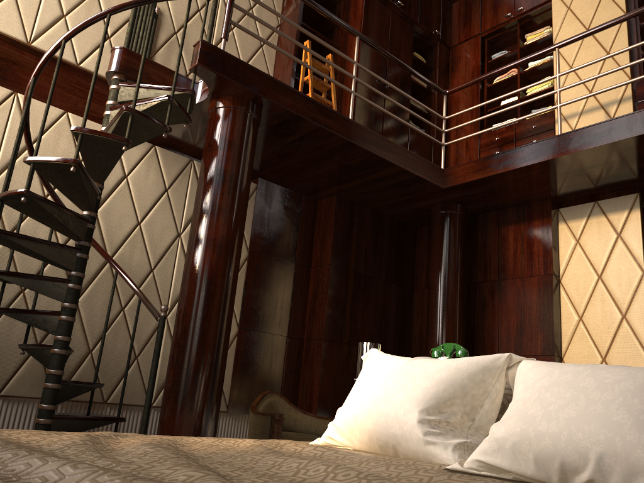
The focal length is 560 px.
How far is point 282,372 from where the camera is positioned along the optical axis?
437 centimetres

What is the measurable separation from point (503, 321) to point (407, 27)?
297 cm

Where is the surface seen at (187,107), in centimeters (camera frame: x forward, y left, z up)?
(323, 78, 78)

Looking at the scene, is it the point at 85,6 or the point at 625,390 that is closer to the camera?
the point at 625,390

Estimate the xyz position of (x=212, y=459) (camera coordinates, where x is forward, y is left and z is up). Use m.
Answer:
(1.06, 0.21, -0.41)

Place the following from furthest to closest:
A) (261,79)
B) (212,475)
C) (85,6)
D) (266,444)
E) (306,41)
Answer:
(306,41) > (85,6) > (261,79) > (266,444) > (212,475)

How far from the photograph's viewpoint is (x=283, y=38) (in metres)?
4.83

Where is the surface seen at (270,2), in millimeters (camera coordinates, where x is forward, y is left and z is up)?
(4894, 450, 2100)

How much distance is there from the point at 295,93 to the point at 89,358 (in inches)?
82.0

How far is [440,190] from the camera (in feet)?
14.5

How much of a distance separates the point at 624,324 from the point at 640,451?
330cm

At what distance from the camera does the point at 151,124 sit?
2.90m

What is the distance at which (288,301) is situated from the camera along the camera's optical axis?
14.8 ft

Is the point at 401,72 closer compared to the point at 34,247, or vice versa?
the point at 34,247

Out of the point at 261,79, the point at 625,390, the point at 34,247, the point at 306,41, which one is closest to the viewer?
the point at 625,390

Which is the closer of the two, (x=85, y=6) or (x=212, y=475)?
(x=212, y=475)

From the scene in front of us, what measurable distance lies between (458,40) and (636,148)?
279 centimetres

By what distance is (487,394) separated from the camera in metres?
1.35

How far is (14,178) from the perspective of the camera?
3.31m

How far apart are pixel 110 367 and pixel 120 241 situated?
809mm

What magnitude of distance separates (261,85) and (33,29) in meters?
1.54

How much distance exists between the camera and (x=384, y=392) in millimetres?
1428

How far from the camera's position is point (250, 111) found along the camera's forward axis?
3.35m
